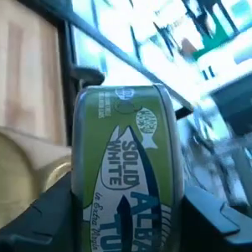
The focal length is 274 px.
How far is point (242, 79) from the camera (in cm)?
339.2
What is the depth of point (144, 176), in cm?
8.1
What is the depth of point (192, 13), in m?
2.756
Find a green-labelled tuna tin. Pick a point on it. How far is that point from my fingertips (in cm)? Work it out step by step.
Where the fingertips would meet: pixel (125, 182), depth ≈ 10.9 cm
Green-labelled tuna tin: pixel (128, 186), depth ≈ 8.0 cm
Ahead = object depth − fingertip depth = 8.0 − 10.9 = -2.9 cm
Right of the fingertips ≈ -0.2 cm
Down from the fingertips ≈ -0.4 cm
Total distance = √(ahead² + right² + down²) = √((-2.9)² + (-0.2)² + (-0.4)²) = 2.9 cm
